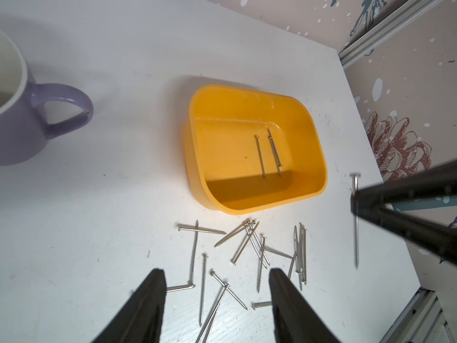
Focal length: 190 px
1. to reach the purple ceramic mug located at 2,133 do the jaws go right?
No.
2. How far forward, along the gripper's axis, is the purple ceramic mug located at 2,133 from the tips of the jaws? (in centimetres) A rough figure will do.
6cm.
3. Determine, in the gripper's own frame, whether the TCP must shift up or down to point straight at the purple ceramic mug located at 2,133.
Up.
